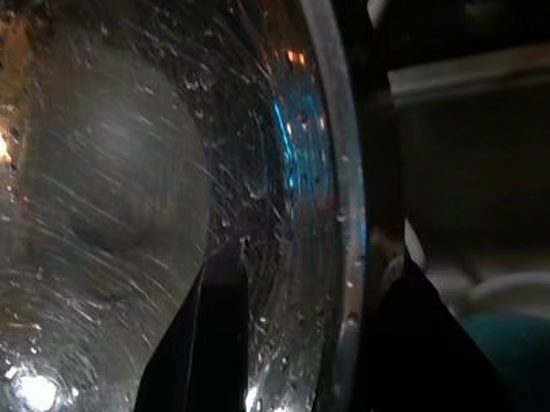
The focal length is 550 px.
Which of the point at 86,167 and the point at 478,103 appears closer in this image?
the point at 86,167

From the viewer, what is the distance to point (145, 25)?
11.6 centimetres

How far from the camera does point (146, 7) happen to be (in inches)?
4.50

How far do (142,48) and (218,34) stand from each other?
0.94 inches

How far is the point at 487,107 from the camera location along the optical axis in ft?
1.363

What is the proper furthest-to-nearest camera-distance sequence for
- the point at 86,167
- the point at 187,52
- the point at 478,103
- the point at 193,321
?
the point at 478,103, the point at 86,167, the point at 187,52, the point at 193,321

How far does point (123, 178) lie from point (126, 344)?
0.040 metres

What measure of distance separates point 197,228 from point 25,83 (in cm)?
5.9

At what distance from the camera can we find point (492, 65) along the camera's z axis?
410mm

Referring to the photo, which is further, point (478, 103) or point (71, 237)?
point (478, 103)

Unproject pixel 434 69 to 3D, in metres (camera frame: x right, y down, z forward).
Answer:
(0.125, -0.108, 0.427)

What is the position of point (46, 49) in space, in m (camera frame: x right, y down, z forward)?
(-0.055, -0.038, 0.129)

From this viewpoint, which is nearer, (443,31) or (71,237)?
(71,237)

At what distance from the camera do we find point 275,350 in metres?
0.108

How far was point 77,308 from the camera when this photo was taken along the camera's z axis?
0.139 metres

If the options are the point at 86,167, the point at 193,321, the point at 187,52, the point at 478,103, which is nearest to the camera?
the point at 193,321

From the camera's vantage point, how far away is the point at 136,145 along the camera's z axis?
128mm

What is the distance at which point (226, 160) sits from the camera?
4.60 inches

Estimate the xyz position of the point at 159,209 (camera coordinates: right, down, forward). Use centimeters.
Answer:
(-2.7, 0.1, 12.8)

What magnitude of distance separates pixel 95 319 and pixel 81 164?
0.127 feet

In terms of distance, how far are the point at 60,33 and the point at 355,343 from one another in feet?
0.326

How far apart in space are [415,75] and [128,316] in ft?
1.176

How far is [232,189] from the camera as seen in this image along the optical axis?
0.117m
